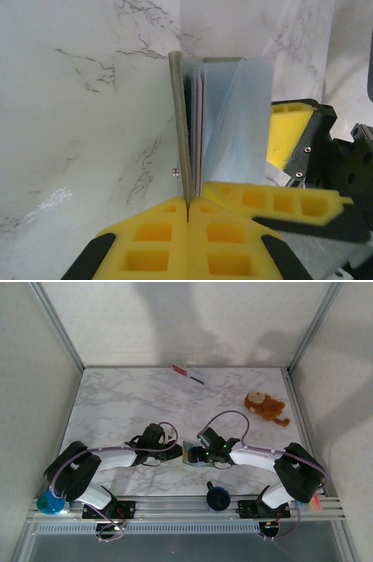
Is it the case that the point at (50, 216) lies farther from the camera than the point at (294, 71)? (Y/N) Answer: N
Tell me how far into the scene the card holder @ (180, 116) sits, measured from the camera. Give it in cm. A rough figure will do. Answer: 9
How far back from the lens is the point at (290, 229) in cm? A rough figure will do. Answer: 9
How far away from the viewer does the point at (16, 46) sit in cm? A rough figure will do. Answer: 8
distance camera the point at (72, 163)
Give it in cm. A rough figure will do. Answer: 10
